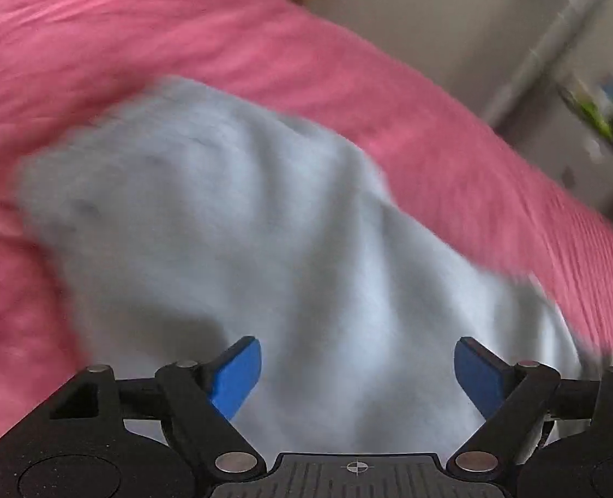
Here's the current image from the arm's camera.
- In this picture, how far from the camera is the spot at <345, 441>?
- 16.7 centimeters
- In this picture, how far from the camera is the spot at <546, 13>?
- 141.3 centimeters
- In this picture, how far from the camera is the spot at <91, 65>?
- 30.2 centimeters
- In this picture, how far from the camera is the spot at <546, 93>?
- 140.0 centimeters
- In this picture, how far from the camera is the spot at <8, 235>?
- 19.0 centimeters
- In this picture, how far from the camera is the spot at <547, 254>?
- 41.3 centimeters
